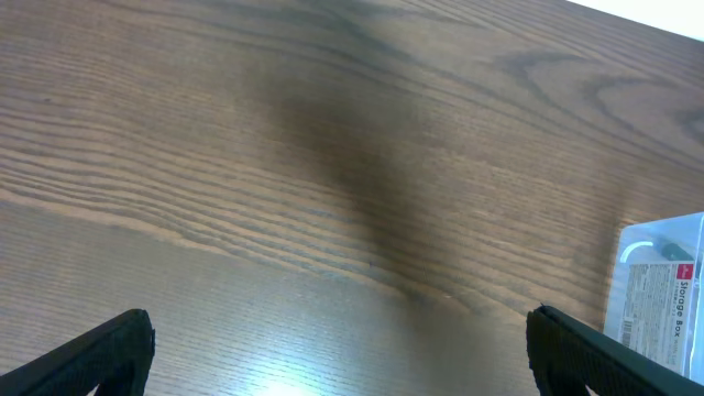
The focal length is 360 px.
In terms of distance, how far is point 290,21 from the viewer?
1.157 ft

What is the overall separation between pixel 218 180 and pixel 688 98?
0.505m

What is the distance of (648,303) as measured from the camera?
287mm

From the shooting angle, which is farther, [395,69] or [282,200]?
[395,69]

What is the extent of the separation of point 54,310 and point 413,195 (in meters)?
0.315

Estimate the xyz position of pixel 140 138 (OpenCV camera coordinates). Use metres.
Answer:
(-0.191, -0.054, 0.316)

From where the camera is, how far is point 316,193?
32.5cm

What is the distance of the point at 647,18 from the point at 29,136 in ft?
2.097

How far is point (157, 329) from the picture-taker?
0.088 metres

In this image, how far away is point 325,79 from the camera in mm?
346

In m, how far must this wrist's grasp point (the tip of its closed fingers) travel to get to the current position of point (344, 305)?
0.224

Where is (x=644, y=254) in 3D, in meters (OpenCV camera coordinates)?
(0.253, 0.049, 0.308)

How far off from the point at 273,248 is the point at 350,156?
10.9 cm

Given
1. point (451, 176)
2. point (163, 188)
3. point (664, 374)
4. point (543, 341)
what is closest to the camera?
point (664, 374)

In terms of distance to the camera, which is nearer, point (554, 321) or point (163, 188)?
point (554, 321)

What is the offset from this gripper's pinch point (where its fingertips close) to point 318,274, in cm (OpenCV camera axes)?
(-3.1, 3.3, 21.8)

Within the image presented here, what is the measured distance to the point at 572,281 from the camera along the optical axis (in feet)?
1.112

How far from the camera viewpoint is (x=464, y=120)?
355mm

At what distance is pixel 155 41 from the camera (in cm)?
33.3

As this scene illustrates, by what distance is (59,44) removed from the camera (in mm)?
323

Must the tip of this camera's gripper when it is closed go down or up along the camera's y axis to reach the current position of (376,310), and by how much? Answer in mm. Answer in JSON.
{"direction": "down", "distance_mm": 65}

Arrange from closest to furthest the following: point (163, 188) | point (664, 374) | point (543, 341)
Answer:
1. point (664, 374)
2. point (543, 341)
3. point (163, 188)

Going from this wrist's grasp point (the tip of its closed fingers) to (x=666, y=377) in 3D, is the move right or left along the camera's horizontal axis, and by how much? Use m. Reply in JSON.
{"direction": "right", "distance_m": 0.053}

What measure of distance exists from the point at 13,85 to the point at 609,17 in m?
0.604

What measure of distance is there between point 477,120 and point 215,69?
0.852 ft

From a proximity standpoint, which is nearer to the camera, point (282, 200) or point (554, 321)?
point (554, 321)

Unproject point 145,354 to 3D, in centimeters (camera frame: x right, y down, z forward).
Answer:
(-4.9, 3.7, 8.4)
